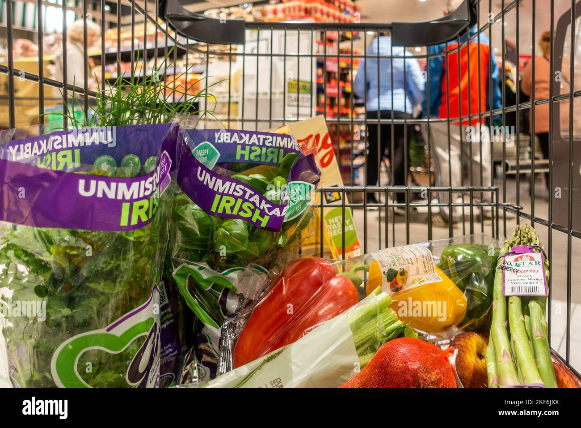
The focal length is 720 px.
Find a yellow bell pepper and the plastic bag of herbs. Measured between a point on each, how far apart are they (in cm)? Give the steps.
Yellow bell pepper: pixel (424, 302), depth ≈ 67.4 cm
Plastic bag of herbs: pixel (233, 223), depth ≈ 63.4 cm
Difference across the image ≈ 19.0 cm
Depth difference = 67.4 − 63.4 = 4.0 cm
Distance = √(difference across the image² + depth difference²) = √(19.0² + 4.0²) = 19.4 cm
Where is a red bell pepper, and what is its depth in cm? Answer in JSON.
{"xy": [294, 307], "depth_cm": 64.5}
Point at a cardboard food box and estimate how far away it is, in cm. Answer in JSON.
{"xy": [331, 199], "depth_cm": 102.9}
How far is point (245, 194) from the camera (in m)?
0.636
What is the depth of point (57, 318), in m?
0.535
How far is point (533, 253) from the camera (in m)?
0.665
